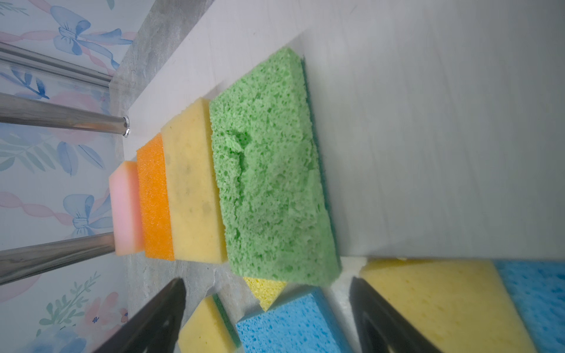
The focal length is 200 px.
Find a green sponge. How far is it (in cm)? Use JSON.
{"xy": [279, 238], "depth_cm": 11.4}
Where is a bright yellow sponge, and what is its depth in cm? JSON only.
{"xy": [265, 288], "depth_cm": 20.7}
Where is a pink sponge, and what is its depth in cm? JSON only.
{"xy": [124, 183], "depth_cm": 23.7}
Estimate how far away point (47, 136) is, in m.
0.503
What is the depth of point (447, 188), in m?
0.084
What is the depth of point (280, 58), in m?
0.110
